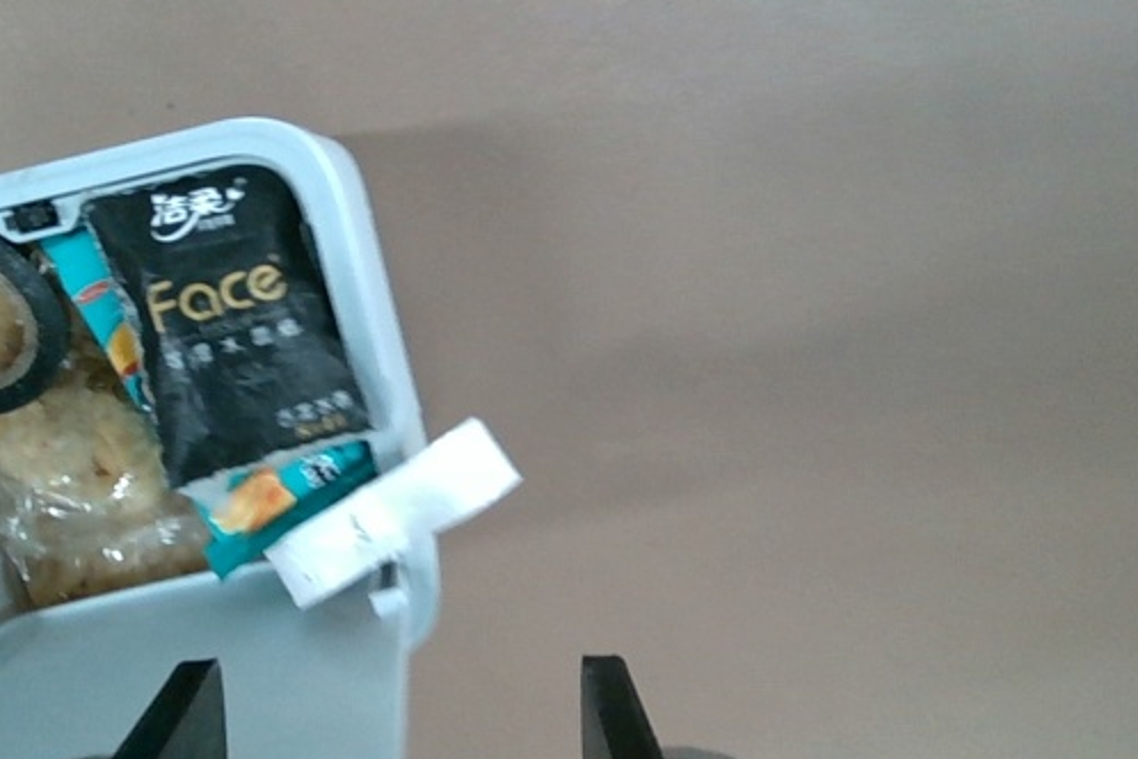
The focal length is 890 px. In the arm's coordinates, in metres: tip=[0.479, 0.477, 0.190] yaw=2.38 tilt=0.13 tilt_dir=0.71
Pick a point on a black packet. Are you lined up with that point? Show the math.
Black packet: pixel (209, 252)
Going straight down, the gripper lands at: (419, 542)
Gap right in the image ≈ -0.046 m
Gap up in the image ≈ 0.076 m
Image right, in the arm's axes = (cos(yaw), sin(yaw)) = (cos(2.38), sin(2.38)) = (-0.724, 0.690)
Image up, in the arm's axes = (-sin(yaw), cos(yaw)) = (-0.690, -0.724)
Move = gap right · image right + gap up · image up = -0.046 · (-0.724, 0.690) + 0.076 · (-0.690, -0.724) = (-0.019, -0.087) m
New position = tip + move = (0.479, 0.477) + (-0.019, -0.087) = (0.460, 0.390) m
Distance to move = √((-0.019)² + (-0.087)²) = 0.089 m
Lined up (within 0.02 m)? 0.089 ≥ 0.02, so no
